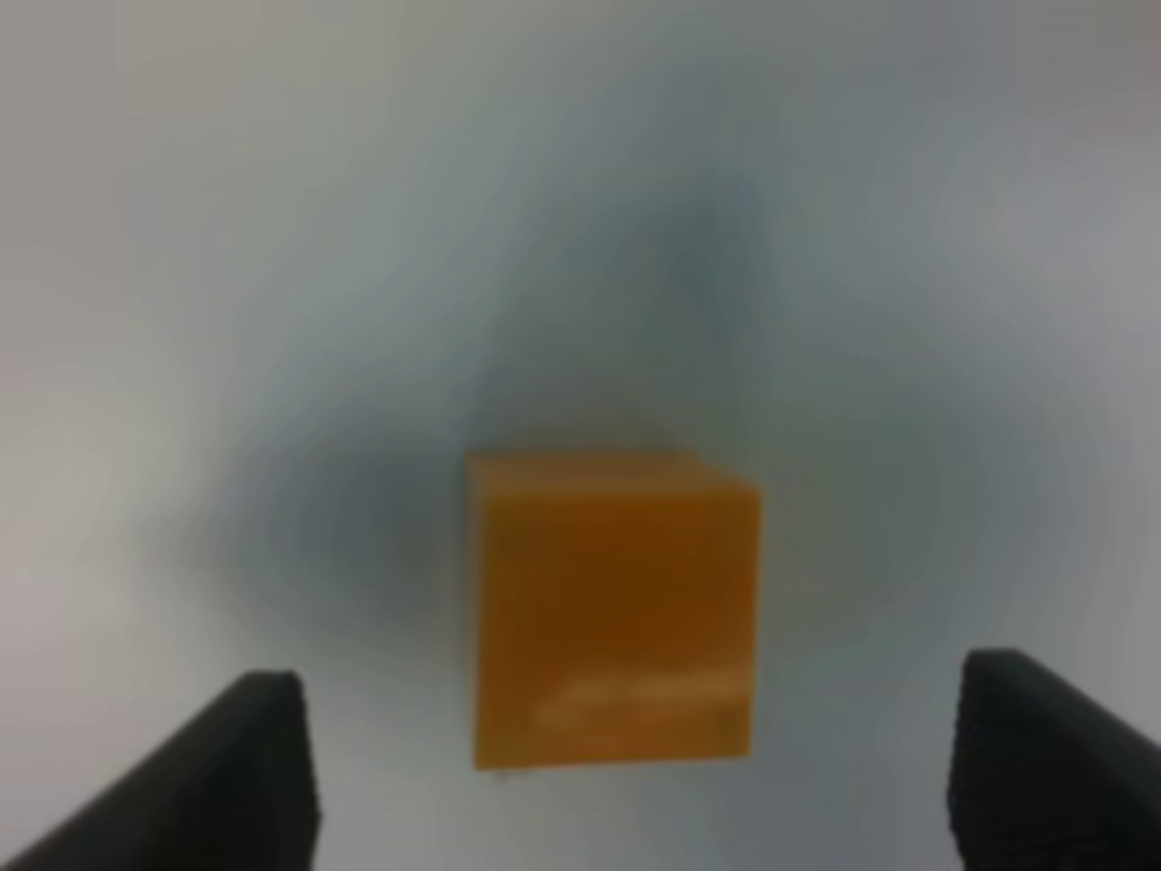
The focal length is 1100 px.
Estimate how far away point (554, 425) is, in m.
0.192
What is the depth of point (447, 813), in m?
0.195
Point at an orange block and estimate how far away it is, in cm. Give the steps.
Location: (614, 570)
Endpoints: (477, 612), (753, 605)
Span in the image = sqrt((753 - 477)^2 + (612 - 605)^2) = 276 px
Actual span ≈ 4.0 cm
Depth = focal length * actual span / span in the image = 1100 * 4.0 / 276 = 15.9 cm
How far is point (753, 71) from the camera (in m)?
0.194
